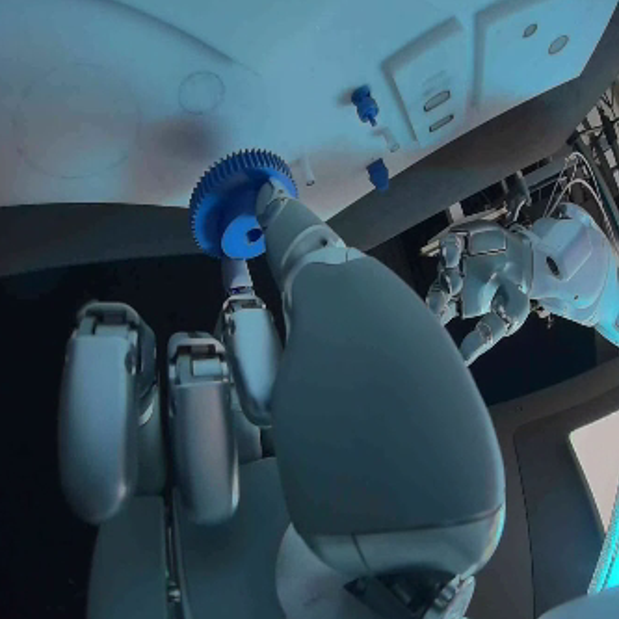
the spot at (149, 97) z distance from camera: 8.5 centimeters
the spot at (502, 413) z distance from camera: 228.6 centimeters
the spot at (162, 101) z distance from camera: 9.0 centimeters
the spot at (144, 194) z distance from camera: 14.2 centimeters
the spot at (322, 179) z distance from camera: 23.8 centimeters
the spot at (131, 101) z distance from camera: 8.1 centimeters
